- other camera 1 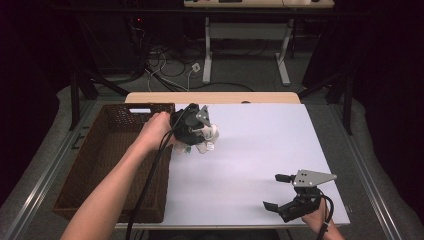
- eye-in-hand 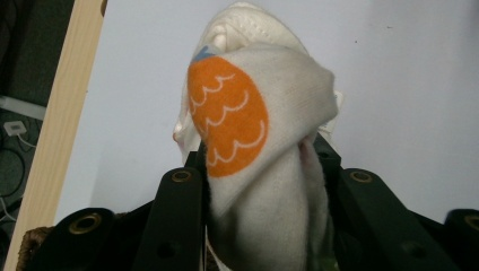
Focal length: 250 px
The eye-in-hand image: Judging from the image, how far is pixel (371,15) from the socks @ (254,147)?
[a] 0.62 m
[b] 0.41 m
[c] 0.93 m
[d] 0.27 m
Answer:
d
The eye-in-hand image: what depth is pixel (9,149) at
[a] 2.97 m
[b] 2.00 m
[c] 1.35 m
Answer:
c
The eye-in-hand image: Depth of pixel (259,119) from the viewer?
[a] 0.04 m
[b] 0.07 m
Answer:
b
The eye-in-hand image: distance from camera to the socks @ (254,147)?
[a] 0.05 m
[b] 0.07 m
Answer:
b
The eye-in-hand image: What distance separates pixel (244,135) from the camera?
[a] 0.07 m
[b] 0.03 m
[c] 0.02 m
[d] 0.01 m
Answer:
a
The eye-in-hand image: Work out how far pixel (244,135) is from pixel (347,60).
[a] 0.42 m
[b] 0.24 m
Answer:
b
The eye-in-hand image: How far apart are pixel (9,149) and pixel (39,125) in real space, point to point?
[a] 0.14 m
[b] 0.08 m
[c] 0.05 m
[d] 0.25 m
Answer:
d
